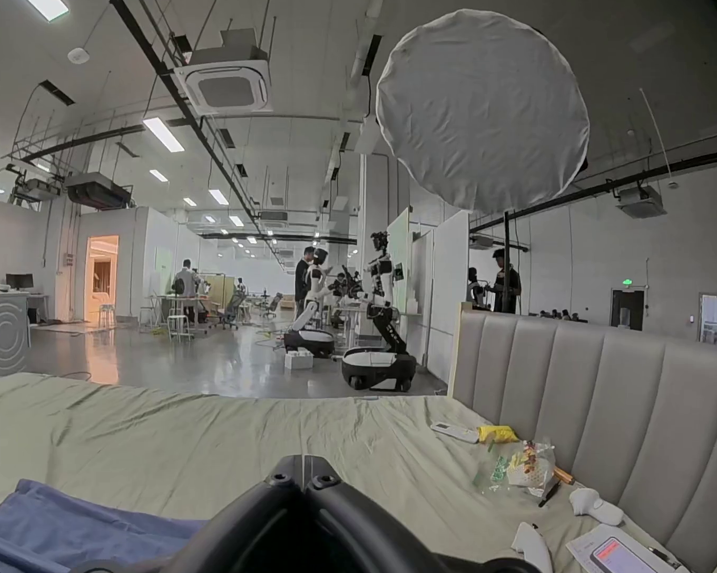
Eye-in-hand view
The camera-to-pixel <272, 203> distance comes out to 7.8 m.
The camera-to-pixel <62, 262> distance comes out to 4.7 m.
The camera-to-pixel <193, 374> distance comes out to 2.8 m.
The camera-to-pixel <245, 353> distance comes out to 4.1 m.
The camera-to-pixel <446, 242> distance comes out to 3.2 m.
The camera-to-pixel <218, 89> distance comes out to 2.8 m.
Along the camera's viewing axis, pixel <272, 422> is 0.8 m out.
